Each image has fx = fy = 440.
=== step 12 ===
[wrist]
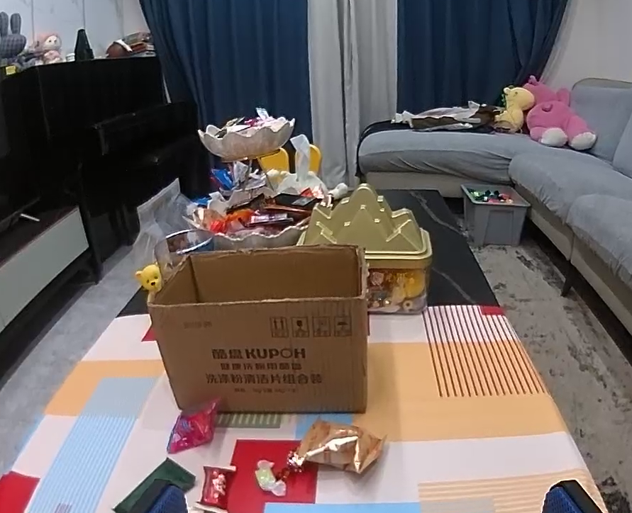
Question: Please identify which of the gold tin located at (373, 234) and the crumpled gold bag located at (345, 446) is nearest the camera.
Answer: crumpled gold bag

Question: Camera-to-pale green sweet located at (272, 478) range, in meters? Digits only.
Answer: 0.389

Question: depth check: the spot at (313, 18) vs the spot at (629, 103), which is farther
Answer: spot at (313, 18)

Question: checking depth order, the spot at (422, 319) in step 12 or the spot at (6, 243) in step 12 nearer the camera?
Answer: spot at (422, 319) in step 12

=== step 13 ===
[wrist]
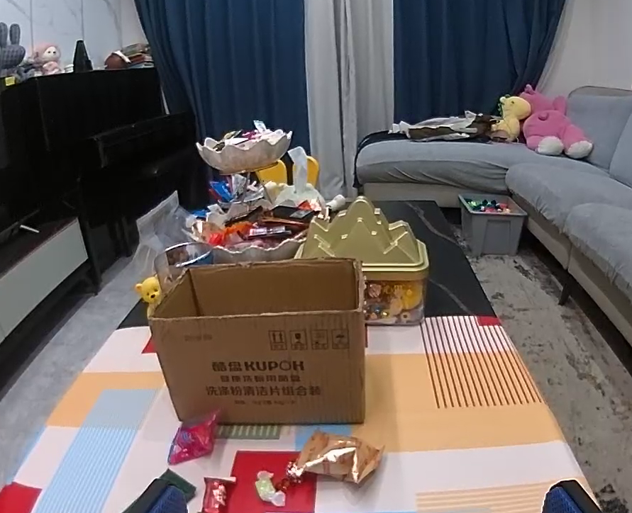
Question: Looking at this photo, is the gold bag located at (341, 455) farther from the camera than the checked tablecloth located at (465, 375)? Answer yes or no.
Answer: No.

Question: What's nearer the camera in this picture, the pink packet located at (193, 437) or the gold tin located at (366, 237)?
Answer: pink packet

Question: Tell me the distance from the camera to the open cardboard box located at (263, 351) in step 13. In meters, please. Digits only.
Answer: 0.445

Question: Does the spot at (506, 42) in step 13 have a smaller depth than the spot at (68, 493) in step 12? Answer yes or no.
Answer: No.

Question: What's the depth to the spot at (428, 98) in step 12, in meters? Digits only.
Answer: 2.722

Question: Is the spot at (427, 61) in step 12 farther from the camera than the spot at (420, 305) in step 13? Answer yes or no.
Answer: Yes.

